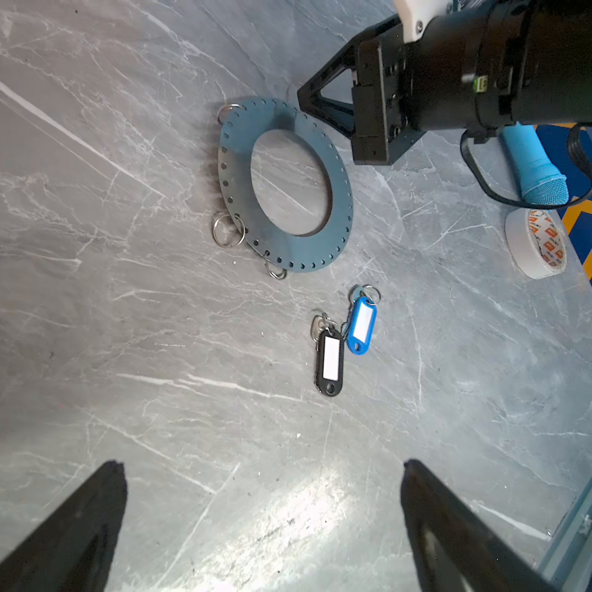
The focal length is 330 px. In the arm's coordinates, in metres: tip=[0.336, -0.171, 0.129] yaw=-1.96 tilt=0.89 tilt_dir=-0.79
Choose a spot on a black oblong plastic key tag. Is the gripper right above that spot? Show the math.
Black oblong plastic key tag: pixel (330, 348)
Where the gripper would land: (172, 448)
Gap right in the picture: about 0.114 m
Gap up in the picture: about 0.062 m
Picture right, in the arm's axes = (cos(yaw), sin(yaw)) = (cos(-1.96), sin(-1.96)) = (-0.379, -0.925)
Picture up, in the arm's axes = (-sin(yaw), cos(yaw)) = (0.925, -0.379)
Move = gap right * picture right + gap up * picture up = 0.114 * (-0.379, -0.925) + 0.062 * (0.925, -0.379) = (0.014, -0.129) m
New position = tip + move = (0.336, -0.171) + (0.014, -0.129) = (0.350, -0.300) m
Length of the move = sqrt(0.014^2 + (-0.129)^2) = 0.130 m
Lined up (within 0.02 m)? 0.130 >= 0.02, so no
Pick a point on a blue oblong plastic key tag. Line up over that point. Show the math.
Blue oblong plastic key tag: pixel (362, 311)
Where the gripper would land: (172, 448)
Gap right in the picture: about 0.150 m
Gap up in the picture: about 0.093 m
Picture right, in the arm's axes = (cos(yaw), sin(yaw)) = (cos(-1.96), sin(-1.96)) = (-0.379, -0.925)
Picture up, in the arm's axes = (-sin(yaw), cos(yaw)) = (0.925, -0.379)
Move = gap right * picture right + gap up * picture up = 0.150 * (-0.379, -0.925) + 0.093 * (0.925, -0.379) = (0.029, -0.174) m
New position = tip + move = (0.336, -0.171) + (0.029, -0.174) = (0.365, -0.345) m
Length of the move = sqrt(0.029^2 + (-0.174)^2) = 0.176 m
Lined up before the move (within 0.02 m)? 0.176 >= 0.02, so no
